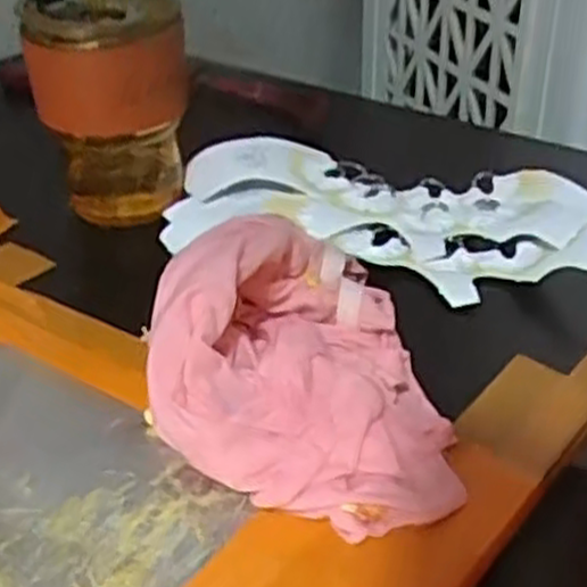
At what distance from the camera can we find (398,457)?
0.336 meters

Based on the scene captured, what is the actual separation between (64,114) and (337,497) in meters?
0.263

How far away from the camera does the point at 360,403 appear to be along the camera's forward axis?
1.130 feet

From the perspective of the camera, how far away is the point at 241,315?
0.393m

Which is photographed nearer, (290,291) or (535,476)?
(535,476)

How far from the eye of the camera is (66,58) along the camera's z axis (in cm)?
45.2

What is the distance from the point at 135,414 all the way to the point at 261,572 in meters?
0.103

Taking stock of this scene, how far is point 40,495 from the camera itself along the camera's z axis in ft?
1.101

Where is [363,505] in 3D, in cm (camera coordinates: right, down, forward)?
(2.5, 7.6, 31.7)

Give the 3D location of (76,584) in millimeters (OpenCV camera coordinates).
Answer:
(-74, 98, 296)

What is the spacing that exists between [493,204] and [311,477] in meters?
0.222

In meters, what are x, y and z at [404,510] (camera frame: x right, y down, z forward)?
(0.040, 0.078, 0.318)

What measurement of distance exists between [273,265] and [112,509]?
122mm

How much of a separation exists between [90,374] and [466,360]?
18.2 cm

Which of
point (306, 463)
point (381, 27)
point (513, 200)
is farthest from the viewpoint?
point (381, 27)

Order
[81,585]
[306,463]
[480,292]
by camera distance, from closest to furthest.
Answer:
[81,585]
[306,463]
[480,292]

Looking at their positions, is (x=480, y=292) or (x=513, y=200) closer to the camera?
(x=480, y=292)

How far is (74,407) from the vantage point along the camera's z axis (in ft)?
1.245

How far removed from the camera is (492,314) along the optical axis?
1.419 ft

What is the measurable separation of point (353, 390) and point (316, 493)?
1.79 inches

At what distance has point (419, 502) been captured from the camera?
323 mm

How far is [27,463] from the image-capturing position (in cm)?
34.9

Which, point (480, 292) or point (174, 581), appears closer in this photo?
point (174, 581)
